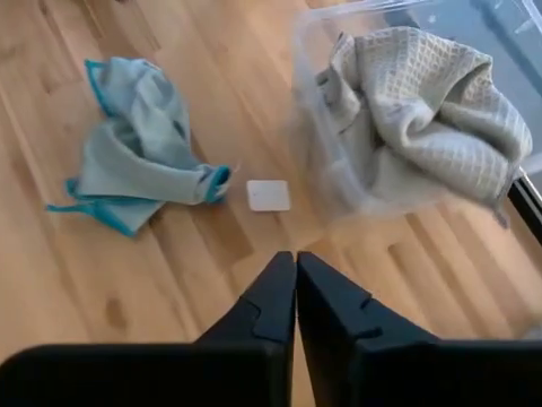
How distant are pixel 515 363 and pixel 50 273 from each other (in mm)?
409

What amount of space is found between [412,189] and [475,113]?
0.089 meters

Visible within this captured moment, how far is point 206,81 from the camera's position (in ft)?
1.470

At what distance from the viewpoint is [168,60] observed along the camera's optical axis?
0.449 metres

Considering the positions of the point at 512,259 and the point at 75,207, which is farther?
the point at 512,259

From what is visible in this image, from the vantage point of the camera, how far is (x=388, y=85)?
30.6 cm

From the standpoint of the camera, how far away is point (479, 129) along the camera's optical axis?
0.978 ft

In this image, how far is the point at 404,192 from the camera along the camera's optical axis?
0.931ft

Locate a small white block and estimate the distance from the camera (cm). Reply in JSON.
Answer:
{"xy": [268, 196], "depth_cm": 41.6}

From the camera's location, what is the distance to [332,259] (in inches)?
16.11

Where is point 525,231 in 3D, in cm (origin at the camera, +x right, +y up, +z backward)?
(31.5, -3.4, -45.7)

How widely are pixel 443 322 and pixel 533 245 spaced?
160 mm

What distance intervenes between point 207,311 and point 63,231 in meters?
0.170

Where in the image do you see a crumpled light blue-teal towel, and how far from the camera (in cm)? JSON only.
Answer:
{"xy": [139, 148], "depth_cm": 33.2}

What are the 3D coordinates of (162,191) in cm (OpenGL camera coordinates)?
(-10.5, 1.1, -35.3)

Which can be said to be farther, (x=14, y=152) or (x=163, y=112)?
(x=14, y=152)

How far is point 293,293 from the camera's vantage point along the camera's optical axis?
7.9 cm

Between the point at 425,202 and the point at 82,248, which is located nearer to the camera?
the point at 425,202

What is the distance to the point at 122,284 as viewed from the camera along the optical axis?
367mm
